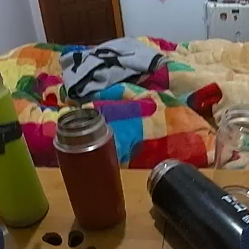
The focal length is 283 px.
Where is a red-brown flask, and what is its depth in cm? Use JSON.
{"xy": [91, 177], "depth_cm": 27.0}
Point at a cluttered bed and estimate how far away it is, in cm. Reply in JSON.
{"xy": [217, 90], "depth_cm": 63.3}
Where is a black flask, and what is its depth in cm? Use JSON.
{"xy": [217, 236], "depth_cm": 22.1}
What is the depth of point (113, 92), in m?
0.755
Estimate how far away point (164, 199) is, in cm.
28.1
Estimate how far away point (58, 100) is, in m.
0.921
